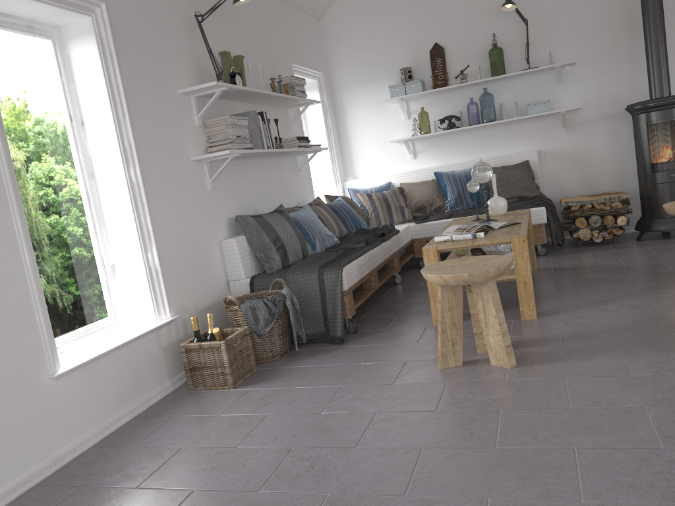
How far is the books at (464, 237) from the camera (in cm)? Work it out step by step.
Edge pixels: (434, 237), (489, 232)
Actual size ≈ 34.5 cm
Apparent size = √((489 − 434)² + (237 − 232)²) = 55 px
Focal length ≈ 580 px
Depth = focal length × actual size ÷ apparent size = 580 × 34.5 ÷ 55 = 363.8 cm
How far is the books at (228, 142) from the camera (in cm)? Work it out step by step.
Edge pixels: (207, 143), (250, 140)
Actual size ≈ 29.0 cm
Apparent size = √((250 − 207)² + (143 − 140)²) = 43 px
Depth = focal length × actual size ÷ apparent size = 580 × 29.0 ÷ 43 = 391.2 cm
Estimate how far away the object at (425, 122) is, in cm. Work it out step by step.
Edge pixels: (422, 107), (425, 134)
Actual size ≈ 27.2 cm
Apparent size = √((425 − 422)² + (134 − 107)²) = 27 px
Depth = focal length × actual size ÷ apparent size = 580 × 27.2 ÷ 27 = 584.3 cm
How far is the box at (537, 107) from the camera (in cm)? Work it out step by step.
Edge pixels: (527, 109), (550, 105)
Actual size ≈ 21.8 cm
Apparent size = √((550 − 527)² + (109 − 105)²) = 23 px
Depth = focal length × actual size ÷ apparent size = 580 × 21.8 ÷ 23 = 549.7 cm
